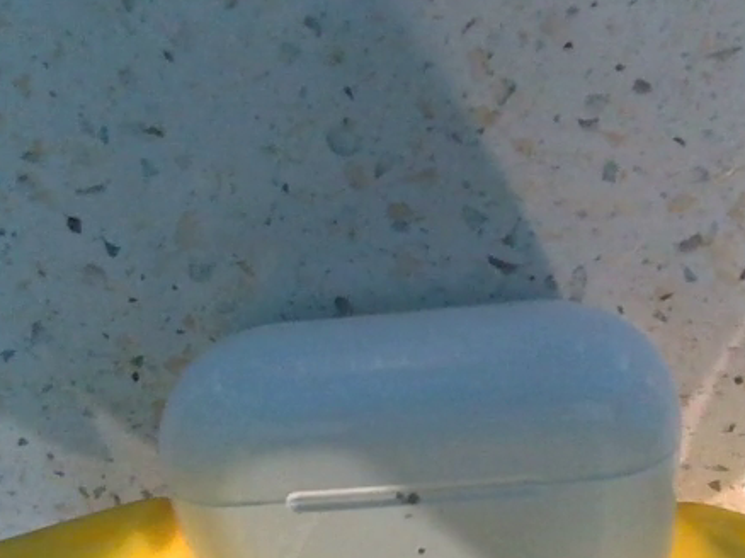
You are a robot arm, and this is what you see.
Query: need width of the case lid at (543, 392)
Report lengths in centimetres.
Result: 1.9 cm
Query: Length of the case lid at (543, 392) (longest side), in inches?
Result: 2.2 in
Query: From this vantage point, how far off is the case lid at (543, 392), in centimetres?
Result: 6.8 cm
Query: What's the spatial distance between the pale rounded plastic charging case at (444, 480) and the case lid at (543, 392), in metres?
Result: 0.013 m
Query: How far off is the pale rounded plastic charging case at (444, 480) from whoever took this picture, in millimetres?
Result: 67 mm
